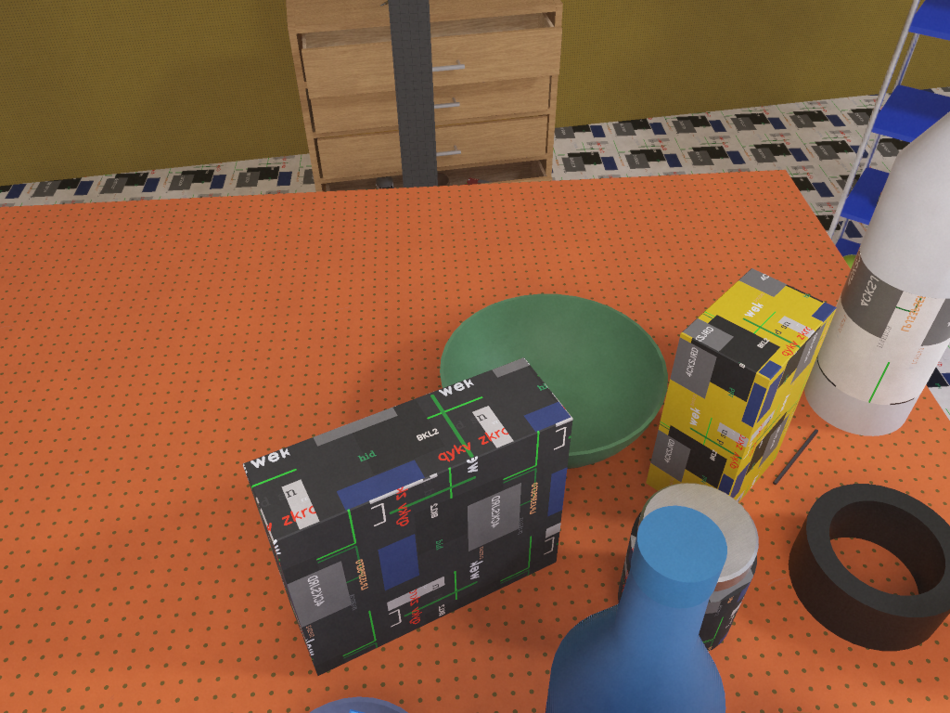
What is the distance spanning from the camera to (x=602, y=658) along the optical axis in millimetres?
320

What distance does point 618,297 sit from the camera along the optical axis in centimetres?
82.6

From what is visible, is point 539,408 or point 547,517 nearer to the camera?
point 539,408

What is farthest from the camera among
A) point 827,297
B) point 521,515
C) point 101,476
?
point 827,297

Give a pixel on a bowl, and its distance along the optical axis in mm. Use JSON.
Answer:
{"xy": [571, 362], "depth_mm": 738}

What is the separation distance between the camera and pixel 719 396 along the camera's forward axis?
0.547 metres

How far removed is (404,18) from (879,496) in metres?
1.143

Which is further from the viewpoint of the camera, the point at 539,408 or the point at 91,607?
the point at 91,607

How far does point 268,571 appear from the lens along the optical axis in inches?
23.76

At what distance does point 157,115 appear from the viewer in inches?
102.05

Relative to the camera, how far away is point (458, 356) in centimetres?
69.8

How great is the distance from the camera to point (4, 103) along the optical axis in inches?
97.47

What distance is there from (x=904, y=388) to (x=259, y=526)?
52.9 cm

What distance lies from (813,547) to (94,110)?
103.00 inches

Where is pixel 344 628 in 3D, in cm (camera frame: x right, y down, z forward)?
(-8.5, 17.6, 52.1)

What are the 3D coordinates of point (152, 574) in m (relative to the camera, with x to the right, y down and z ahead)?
(-0.242, 0.163, 0.603)

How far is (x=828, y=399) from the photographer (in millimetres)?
692

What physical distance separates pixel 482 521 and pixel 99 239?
2.053 ft
